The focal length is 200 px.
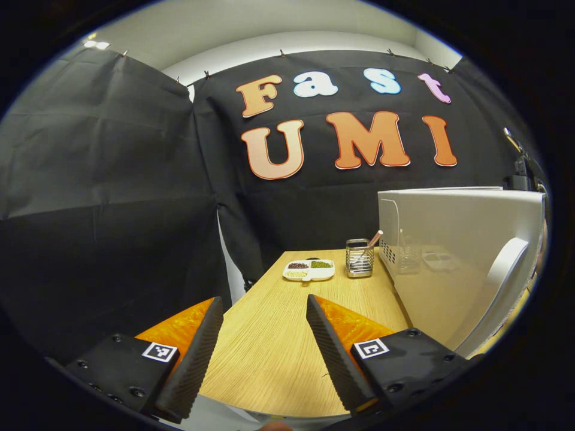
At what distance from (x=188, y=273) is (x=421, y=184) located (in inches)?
45.95

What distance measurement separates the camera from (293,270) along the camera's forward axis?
0.60m

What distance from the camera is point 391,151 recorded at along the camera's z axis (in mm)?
757

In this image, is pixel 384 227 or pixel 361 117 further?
pixel 361 117

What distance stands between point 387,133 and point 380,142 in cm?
6.6

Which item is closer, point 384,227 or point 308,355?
point 308,355

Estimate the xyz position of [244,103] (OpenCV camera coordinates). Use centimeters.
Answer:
(-20.7, -70.1, 86.4)

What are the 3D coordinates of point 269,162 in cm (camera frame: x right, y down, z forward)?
(-7.9, -28.9, 88.5)

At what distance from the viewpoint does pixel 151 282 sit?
523 millimetres

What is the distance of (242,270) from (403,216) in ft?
3.20

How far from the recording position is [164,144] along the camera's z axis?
652 millimetres

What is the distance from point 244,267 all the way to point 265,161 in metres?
0.69

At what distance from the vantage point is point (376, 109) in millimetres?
732

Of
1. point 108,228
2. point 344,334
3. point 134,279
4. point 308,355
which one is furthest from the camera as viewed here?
point 134,279

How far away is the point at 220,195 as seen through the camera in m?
0.95

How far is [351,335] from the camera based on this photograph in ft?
0.27

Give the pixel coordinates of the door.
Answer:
(474, 263)

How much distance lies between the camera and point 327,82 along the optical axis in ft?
2.54
